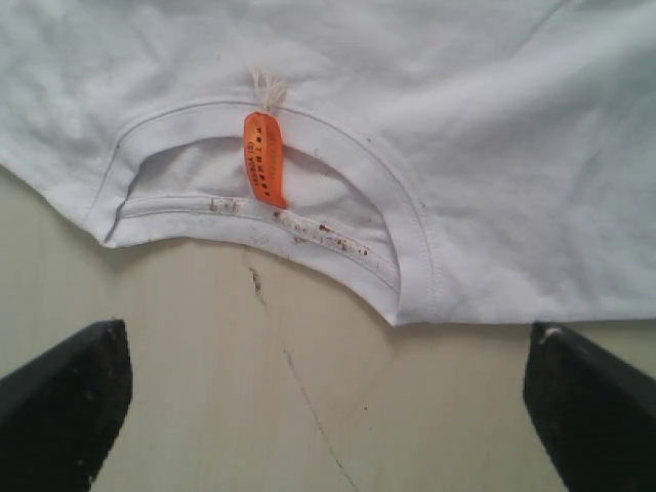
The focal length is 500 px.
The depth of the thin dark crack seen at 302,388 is 28.6cm.
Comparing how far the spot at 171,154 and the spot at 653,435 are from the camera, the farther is the spot at 171,154.
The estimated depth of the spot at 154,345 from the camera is 30.7cm.
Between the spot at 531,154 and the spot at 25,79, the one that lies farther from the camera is the spot at 25,79.
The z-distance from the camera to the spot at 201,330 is 29.6cm.
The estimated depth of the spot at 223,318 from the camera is 29.1cm.
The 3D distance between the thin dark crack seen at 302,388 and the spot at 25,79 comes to 24.0cm.
